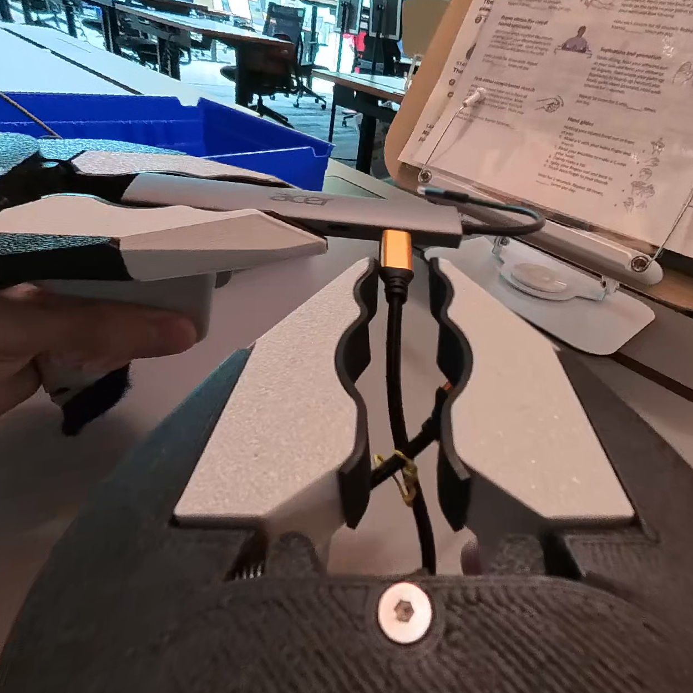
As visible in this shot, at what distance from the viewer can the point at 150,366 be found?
1.003ft

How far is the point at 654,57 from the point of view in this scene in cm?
29.0

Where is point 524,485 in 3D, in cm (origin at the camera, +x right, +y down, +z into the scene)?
(2.7, 2.0, 6.7)

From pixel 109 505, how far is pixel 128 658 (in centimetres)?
2.4

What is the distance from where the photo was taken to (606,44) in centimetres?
30.9

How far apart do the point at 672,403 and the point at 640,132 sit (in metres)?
0.213

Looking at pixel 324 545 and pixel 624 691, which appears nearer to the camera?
pixel 624 691

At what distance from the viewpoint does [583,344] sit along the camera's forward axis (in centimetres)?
37.8

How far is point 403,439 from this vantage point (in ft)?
0.435

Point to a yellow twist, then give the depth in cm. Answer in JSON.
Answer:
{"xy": [409, 472], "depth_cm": 13.7}

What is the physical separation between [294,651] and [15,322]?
0.168 meters

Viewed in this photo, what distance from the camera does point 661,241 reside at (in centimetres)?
28.2

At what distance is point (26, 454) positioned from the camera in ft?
0.812

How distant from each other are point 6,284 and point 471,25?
1.385ft

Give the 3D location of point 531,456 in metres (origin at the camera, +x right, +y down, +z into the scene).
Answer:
(0.030, 0.017, 0.070)

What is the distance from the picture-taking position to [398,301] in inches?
5.42
